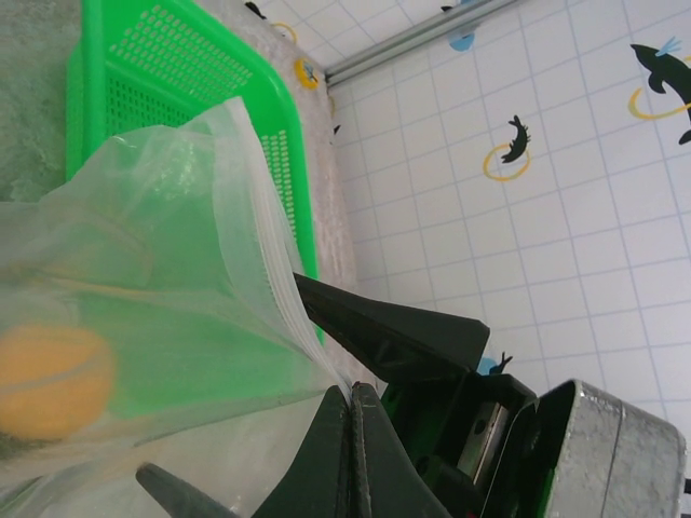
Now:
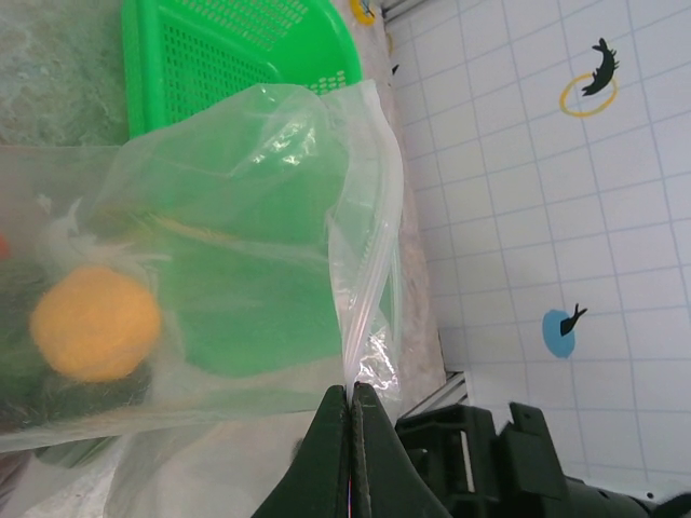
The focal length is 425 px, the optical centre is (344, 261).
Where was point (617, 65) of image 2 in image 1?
[529, 138]
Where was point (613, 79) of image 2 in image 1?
[527, 150]
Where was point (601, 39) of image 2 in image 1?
[516, 116]
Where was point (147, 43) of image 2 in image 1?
[91, 99]
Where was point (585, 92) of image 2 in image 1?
[504, 159]
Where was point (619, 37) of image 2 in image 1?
[529, 115]
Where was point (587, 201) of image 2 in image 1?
[509, 256]
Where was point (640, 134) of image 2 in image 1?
[551, 198]
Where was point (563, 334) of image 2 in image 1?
hidden
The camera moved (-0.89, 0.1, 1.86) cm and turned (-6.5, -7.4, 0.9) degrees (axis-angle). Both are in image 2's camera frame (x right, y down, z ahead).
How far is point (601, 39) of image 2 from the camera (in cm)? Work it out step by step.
Match in image 1: (516, 116)
Lens distortion: small
With the camera's turn undone = (516, 116) rotated by (6.5, 7.4, -0.9) degrees = (592, 44)
Shift in x = 592 - 601 = -9 px, too small to triangulate
Depth ~ 65.2 cm
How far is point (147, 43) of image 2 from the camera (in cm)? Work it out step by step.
Match in image 1: (91, 99)
Lens distortion: small
With the camera's turn undone = (91, 99) rotated by (6.5, 7.4, -0.9) degrees = (148, 58)
Shift in y = 58 - 43 = 15 px
Pixels from centre = 58 - 261 = -203 px
Depth = (focal length * move down - pixels from centre * move ahead) / shift = (425 * 0.1 - (-203) * 1.86) / 15 = (42.5 - (-377.58)) / 15 = 420.08 / 15 = 28.0 cm
